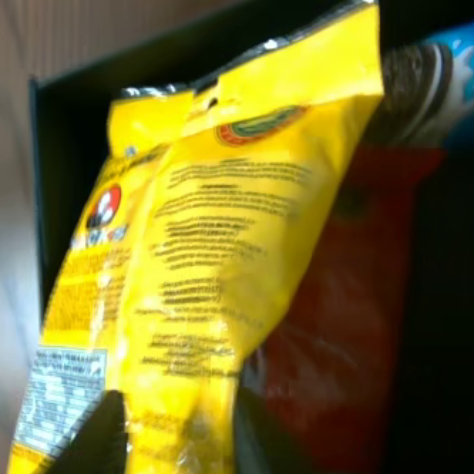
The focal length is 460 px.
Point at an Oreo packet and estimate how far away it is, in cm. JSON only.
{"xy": [464, 101], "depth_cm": 15.3}
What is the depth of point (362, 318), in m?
0.169
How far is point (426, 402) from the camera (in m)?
0.182
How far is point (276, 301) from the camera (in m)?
0.100
